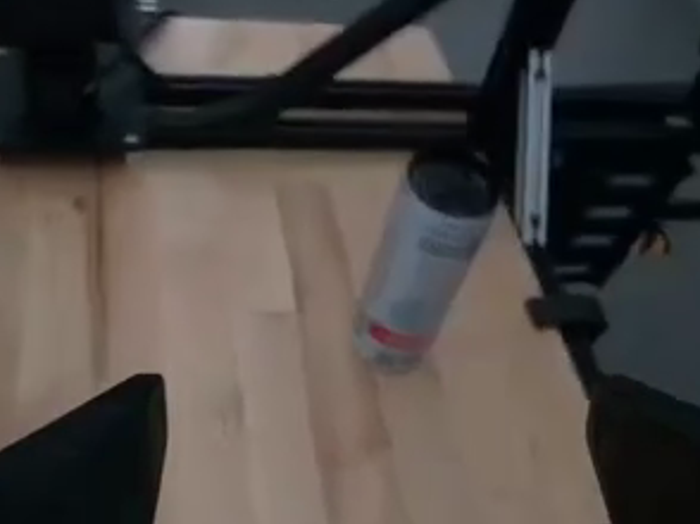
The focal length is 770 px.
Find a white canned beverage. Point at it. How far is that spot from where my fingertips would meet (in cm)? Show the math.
Where the fingertips would meet: pixel (391, 418), depth ≈ 11.0 cm
White canned beverage: pixel (444, 201), depth ≈ 41.5 cm
Ahead = object depth - fingertip depth = 41.5 - 11.0 = 30.5 cm
Right of the fingertips ≈ 5.7 cm
Down from the fingertips ≈ -6.3 cm
Distance = √(ahead² + right² + down²) = √(30.5² + 5.7² + (-6.3)²) = 31.7 cm
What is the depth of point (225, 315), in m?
0.535
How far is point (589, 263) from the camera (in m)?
0.834
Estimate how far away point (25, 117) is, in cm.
58.5
